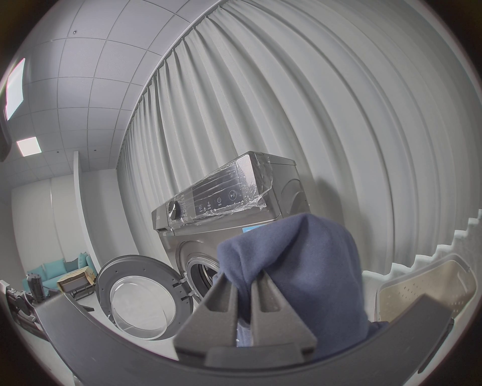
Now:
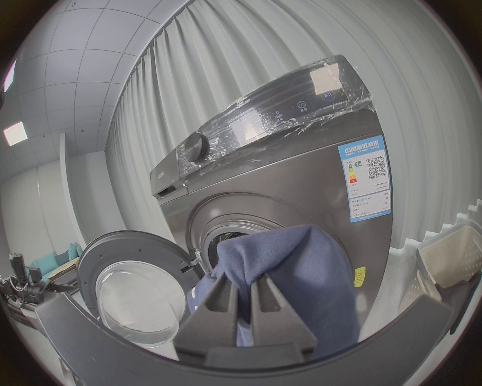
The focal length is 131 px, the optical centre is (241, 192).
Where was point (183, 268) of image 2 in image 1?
[174, 284]
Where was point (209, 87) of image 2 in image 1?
[203, 125]
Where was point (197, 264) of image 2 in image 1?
[185, 281]
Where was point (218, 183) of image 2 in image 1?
[188, 234]
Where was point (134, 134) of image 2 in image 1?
[143, 160]
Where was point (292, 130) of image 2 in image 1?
[216, 215]
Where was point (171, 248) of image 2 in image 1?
[166, 269]
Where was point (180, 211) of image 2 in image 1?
[172, 245]
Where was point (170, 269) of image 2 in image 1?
[165, 284]
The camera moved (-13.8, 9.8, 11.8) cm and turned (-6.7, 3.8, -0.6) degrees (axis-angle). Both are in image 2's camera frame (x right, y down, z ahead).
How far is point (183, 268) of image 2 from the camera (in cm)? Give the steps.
Same point in image 1: (174, 284)
Lens distortion: too large to triangulate
Depth by eye ≈ 34.6 cm
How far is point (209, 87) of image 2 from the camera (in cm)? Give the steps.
Same point in image 1: (203, 125)
Lens distortion: too large to triangulate
Depth by eye ≈ 78.3 cm
